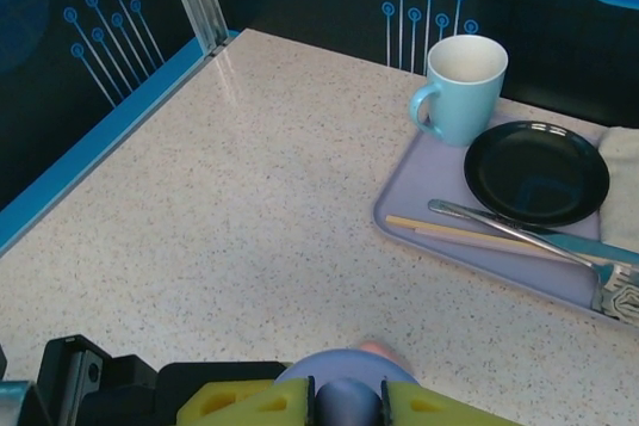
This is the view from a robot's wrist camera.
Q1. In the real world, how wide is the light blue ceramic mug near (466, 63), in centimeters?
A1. 7.9 centimeters

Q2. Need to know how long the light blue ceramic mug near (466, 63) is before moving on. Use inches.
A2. 4.6 inches

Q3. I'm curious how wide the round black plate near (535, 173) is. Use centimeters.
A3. 14.9 centimeters

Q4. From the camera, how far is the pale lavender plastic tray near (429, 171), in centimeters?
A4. 54.2 centimeters

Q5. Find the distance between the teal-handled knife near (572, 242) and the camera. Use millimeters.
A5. 458 millimeters

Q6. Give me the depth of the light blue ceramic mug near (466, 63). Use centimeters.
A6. 52.0 centimeters

